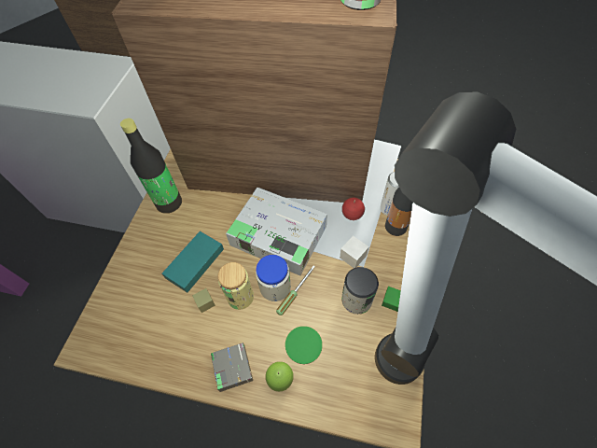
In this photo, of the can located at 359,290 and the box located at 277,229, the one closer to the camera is the can.
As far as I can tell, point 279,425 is 1.6 meters from the camera.
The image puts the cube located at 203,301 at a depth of 0.9 meters.
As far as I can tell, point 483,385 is 1.6 meters from the camera.
